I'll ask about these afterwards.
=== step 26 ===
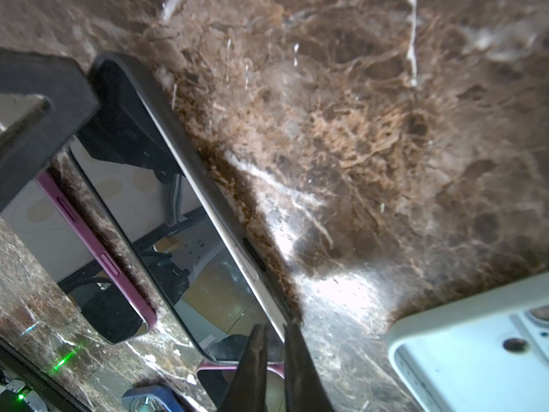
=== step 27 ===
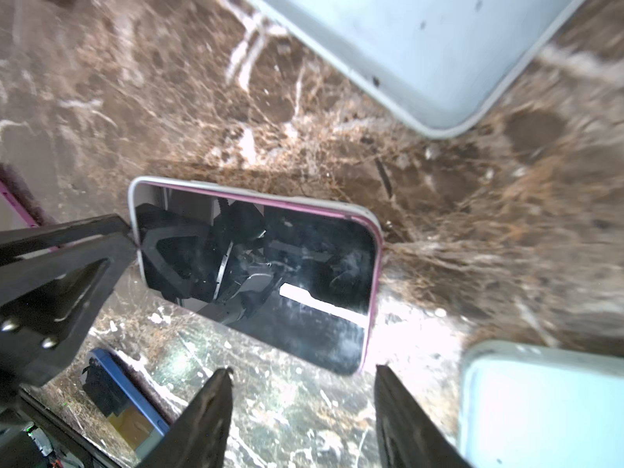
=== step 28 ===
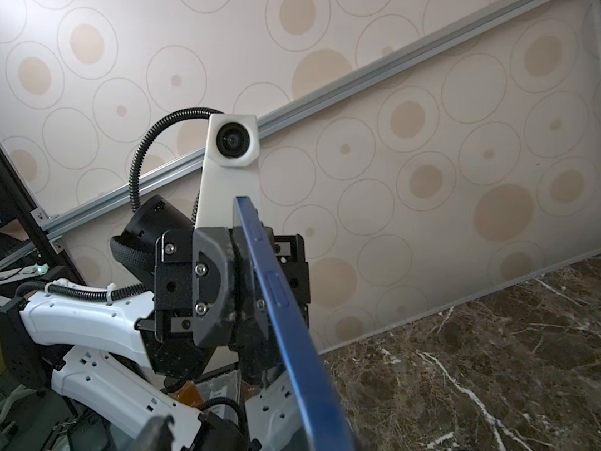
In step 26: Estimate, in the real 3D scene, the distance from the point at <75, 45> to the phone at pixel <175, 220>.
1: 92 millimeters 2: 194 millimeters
1

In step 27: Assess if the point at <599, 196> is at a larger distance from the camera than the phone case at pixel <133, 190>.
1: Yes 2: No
2

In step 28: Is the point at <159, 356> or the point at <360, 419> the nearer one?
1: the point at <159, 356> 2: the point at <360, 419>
1

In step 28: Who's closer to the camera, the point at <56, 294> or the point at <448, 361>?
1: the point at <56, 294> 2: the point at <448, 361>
1

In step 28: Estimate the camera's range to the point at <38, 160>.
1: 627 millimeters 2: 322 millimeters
1

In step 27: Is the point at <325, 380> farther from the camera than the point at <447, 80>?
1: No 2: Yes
2

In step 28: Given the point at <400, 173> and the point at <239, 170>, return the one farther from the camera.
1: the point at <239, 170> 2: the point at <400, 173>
2

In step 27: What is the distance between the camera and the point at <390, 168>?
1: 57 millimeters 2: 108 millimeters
2

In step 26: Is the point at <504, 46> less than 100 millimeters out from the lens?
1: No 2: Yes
2

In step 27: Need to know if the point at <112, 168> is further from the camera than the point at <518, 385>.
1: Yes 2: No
1

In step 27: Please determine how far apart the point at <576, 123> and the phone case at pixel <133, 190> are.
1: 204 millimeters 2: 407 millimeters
1

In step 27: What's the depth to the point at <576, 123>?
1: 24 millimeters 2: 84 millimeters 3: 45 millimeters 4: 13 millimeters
2

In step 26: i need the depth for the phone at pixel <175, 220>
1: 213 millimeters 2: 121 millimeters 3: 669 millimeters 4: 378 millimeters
2

